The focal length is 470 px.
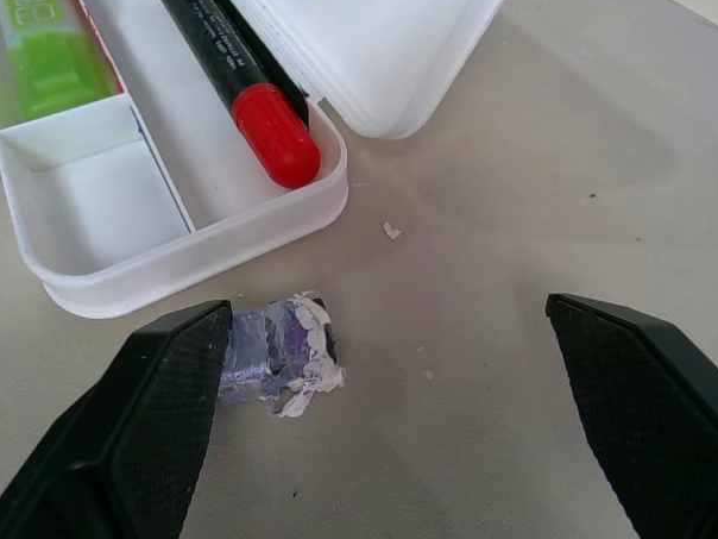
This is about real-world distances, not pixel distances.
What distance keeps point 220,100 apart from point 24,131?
5.8 cm

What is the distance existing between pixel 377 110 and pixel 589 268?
2.89 inches

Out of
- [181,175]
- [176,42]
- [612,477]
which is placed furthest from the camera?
[176,42]

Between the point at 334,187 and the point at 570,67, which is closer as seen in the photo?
the point at 334,187

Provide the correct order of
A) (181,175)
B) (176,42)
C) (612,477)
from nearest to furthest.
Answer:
(612,477) < (181,175) < (176,42)

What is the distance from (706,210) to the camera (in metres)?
0.14

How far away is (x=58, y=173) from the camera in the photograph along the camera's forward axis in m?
0.14

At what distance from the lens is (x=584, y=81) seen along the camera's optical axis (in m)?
0.17

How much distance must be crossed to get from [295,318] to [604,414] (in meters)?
0.06

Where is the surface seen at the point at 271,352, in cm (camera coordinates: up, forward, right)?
(-1.7, 9.4, -1.8)

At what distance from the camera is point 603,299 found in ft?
0.41

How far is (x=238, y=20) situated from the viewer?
6.14 inches

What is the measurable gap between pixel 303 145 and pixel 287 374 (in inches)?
2.55

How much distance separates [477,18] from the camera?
0.337ft

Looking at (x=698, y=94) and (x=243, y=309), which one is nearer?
(x=243, y=309)

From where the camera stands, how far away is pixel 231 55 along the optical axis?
144 mm

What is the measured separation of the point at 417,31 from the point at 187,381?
0.331 feet

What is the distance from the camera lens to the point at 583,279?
0.13m

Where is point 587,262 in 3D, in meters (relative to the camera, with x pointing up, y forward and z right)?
(0.002, 0.130, 0.064)

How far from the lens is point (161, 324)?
0.08 metres

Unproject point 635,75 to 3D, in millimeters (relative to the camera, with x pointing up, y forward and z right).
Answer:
(73, 175, 104)

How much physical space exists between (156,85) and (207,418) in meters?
0.13

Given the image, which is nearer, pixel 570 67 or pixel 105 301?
pixel 105 301
